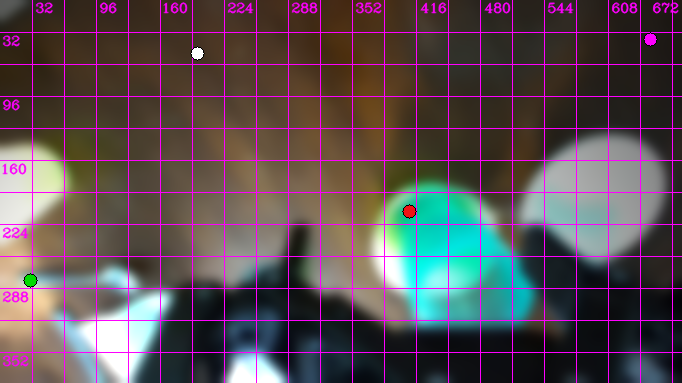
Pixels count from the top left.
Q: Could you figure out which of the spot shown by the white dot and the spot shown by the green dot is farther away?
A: the spot shown by the green dot
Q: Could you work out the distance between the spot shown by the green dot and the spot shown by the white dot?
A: 30.7 centimetres
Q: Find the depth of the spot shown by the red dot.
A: 35.7 centimetres
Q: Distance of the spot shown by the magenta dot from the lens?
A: 35.4 centimetres
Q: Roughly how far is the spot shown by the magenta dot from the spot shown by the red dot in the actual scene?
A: 26.7 centimetres
